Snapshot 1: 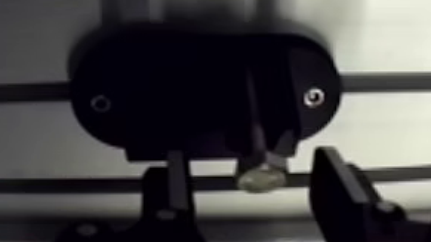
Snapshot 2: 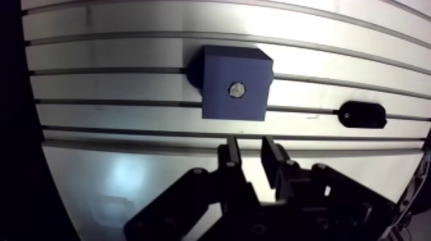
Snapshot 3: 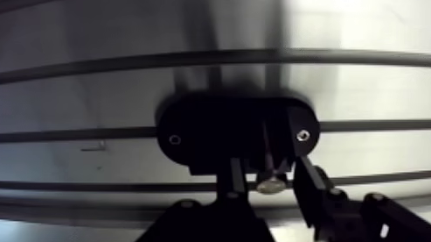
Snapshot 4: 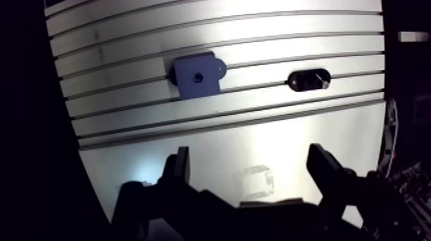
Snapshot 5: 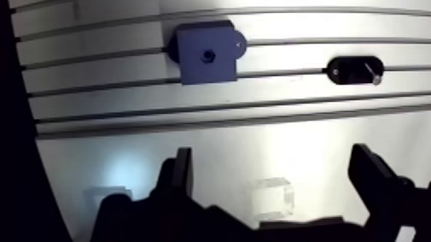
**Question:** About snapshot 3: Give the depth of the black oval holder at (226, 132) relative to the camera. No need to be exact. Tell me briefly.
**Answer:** Approximately 206 millimeters.

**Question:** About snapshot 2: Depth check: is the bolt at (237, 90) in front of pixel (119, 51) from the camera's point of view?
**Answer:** Yes.

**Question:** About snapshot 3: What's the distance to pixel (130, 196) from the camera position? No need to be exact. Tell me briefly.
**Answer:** I'd estimate 254 millimeters.

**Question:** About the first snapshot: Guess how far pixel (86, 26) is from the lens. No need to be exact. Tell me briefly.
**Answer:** It's roughly 205 millimeters from the lens.

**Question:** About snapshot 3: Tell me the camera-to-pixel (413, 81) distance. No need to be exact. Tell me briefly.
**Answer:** Close to 197 millimeters.

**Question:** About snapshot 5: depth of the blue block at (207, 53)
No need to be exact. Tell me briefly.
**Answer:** 429 millimeters or so.

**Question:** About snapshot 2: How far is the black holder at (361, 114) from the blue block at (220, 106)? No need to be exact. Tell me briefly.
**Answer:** Best guess: 243 millimeters.

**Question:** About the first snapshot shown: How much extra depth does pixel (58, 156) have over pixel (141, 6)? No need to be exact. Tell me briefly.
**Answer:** By about 36 millimeters.

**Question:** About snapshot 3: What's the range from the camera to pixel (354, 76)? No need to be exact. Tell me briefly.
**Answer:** It's roughly 198 millimeters from the lens.

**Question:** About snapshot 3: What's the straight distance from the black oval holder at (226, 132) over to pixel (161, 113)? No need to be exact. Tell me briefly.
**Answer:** Approximately 44 millimeters.

